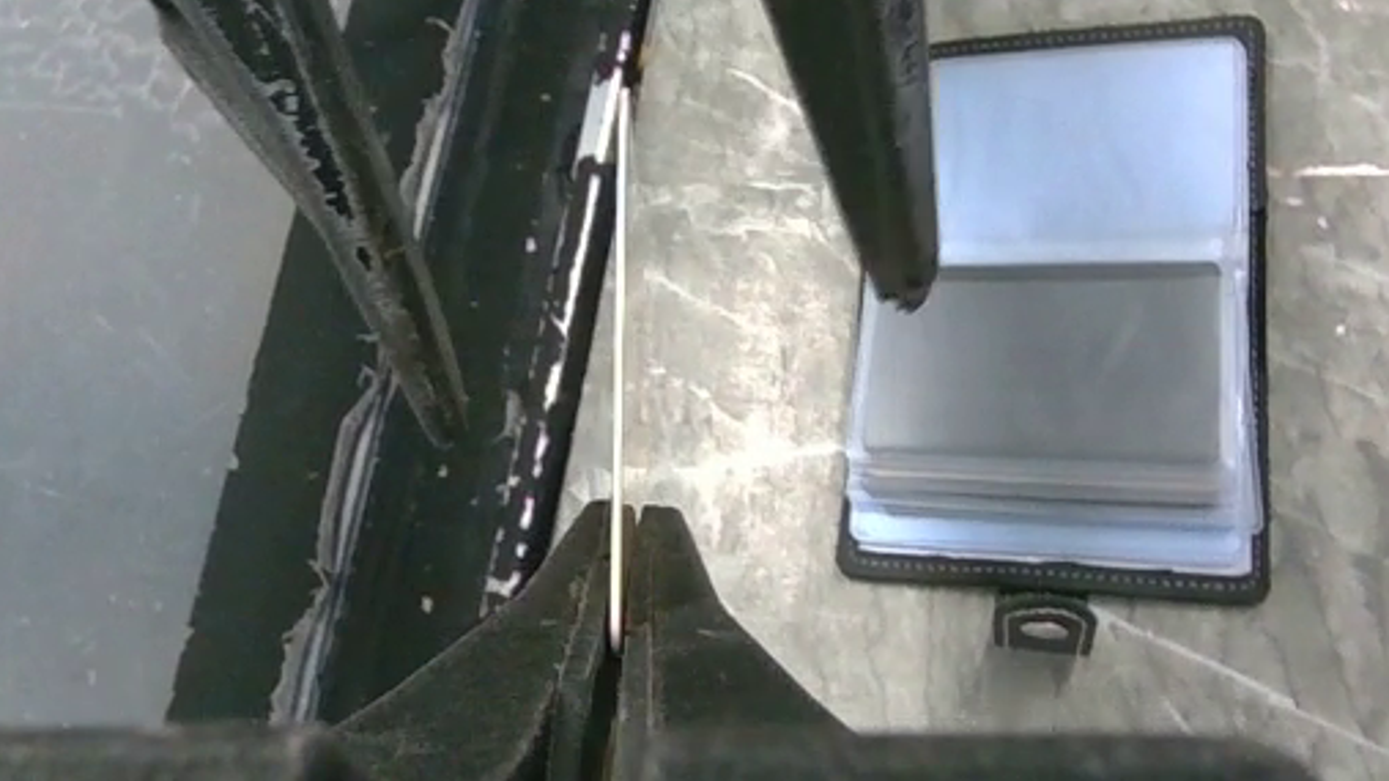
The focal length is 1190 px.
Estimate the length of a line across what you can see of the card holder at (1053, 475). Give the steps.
True size ~ 15.2 cm
Opposite edges: (1052, 589), (1072, 30)
Size in the image = sqrt((1072 - 1052)**2 + (589 - 30)**2) = 559 px
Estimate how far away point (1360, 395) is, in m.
0.29
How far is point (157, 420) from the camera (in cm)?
41.6
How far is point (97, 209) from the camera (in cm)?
46.3
